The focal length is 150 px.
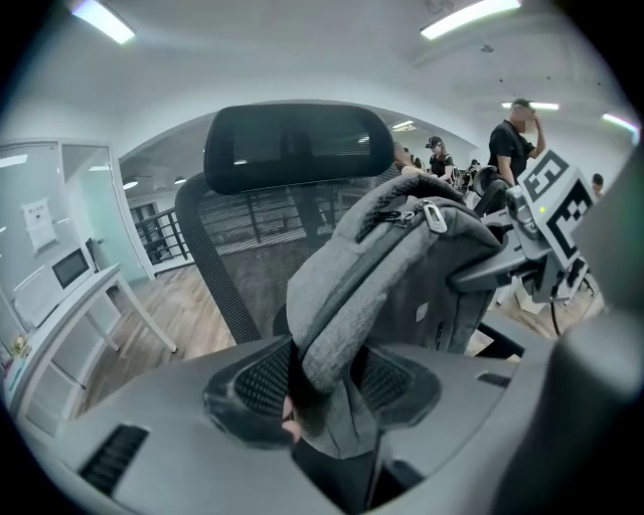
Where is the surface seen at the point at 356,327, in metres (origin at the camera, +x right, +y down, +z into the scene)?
(0.018, 0.036, 0.074)

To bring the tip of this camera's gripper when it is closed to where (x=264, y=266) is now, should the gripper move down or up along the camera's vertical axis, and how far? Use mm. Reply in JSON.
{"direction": "up", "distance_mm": 40}

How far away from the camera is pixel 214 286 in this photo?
22.6 centimetres

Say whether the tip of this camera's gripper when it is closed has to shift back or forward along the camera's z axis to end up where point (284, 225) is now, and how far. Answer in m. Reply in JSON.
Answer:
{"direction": "forward", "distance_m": 0.162}

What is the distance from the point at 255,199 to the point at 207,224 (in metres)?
0.094

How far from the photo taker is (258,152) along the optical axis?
20.5 cm

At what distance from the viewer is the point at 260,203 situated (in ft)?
0.831

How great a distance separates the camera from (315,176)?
27.2 cm

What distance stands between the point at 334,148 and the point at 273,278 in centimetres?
27.0

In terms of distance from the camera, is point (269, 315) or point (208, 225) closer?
point (208, 225)

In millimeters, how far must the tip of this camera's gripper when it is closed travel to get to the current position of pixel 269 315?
199

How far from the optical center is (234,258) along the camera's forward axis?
0.797 ft

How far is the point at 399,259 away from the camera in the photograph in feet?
0.261

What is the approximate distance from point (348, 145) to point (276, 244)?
0.238m

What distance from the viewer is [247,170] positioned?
210 millimetres

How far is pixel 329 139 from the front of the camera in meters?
0.239

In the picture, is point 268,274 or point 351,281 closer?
point 351,281

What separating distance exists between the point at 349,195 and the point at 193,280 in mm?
2254

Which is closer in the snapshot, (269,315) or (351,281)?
(351,281)

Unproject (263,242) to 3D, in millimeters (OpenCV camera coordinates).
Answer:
(-105, -28, 261)

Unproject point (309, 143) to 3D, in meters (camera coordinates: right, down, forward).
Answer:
(-0.022, -0.206, 0.232)

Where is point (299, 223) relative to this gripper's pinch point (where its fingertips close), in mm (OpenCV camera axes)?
(-50, -120, 172)

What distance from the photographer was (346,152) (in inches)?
10.18

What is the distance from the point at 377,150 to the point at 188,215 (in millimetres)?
379

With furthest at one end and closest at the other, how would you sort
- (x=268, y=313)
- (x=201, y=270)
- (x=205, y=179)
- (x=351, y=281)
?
(x=268, y=313) → (x=201, y=270) → (x=205, y=179) → (x=351, y=281)

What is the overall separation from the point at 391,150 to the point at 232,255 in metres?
0.378

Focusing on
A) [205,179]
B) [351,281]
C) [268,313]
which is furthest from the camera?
[268,313]
